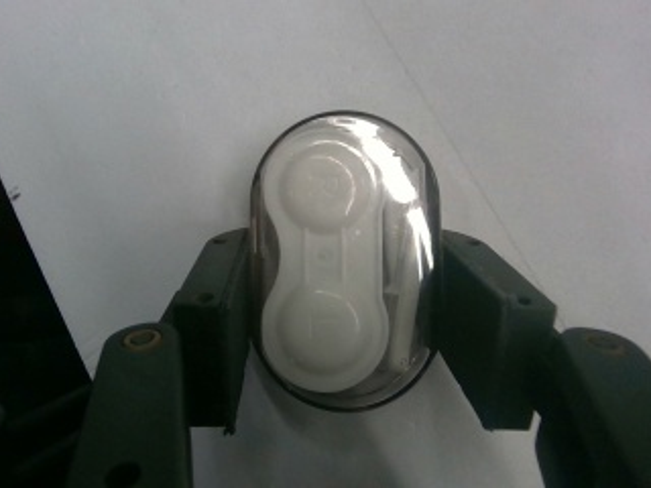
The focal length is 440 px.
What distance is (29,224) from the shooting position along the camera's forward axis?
0.112m

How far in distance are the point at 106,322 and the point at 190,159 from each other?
47 mm

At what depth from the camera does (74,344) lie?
0.112m

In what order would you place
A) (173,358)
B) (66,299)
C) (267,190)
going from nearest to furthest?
(173,358) → (267,190) → (66,299)

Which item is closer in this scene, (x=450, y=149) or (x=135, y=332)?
(x=135, y=332)

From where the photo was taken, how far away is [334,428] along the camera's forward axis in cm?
10.7

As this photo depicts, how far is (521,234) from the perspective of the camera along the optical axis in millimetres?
114

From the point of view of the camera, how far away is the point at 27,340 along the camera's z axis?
0.370 feet

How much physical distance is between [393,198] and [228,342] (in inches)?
1.60

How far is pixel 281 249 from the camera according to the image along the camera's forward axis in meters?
0.083

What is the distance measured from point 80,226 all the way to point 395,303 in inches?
3.31

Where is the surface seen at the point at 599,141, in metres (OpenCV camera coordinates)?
(0.070, -0.026, 0.117)

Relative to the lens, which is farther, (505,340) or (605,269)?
(605,269)

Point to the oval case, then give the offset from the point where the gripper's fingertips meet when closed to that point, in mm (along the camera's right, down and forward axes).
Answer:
[344, 263], offset (1, -5, -30)

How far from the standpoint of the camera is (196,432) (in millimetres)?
106

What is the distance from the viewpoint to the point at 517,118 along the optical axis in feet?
0.385

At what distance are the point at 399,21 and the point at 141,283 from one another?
0.098 meters

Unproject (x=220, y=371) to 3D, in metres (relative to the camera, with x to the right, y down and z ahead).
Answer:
(-0.017, 0.021, 0.071)
